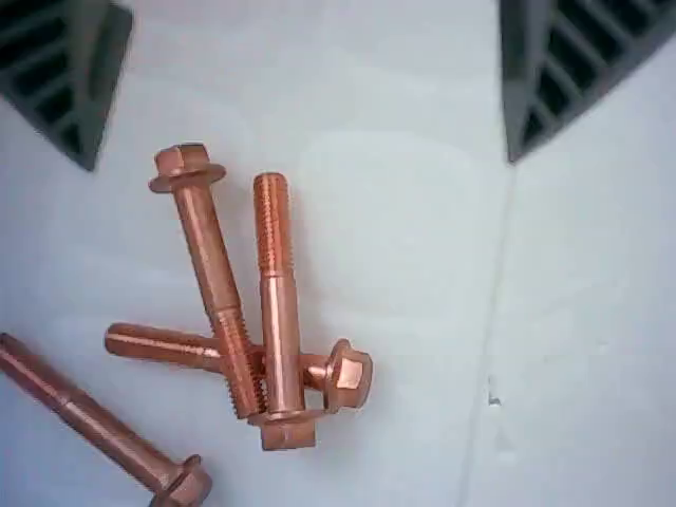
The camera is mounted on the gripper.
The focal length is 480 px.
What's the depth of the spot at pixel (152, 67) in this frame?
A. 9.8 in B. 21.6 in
A. 9.8 in
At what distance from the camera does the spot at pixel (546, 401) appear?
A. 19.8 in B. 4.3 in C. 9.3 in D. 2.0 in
C. 9.3 in
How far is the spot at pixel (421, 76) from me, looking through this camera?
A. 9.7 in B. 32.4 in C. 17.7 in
A. 9.7 in
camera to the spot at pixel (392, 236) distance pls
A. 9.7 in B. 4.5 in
A. 9.7 in
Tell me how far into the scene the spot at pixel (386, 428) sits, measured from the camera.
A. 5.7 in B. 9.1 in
B. 9.1 in
